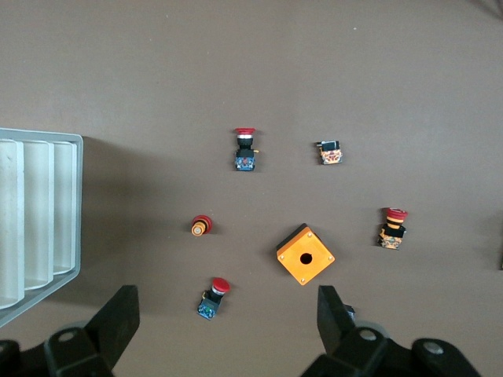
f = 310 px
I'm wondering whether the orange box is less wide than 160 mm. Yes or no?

yes

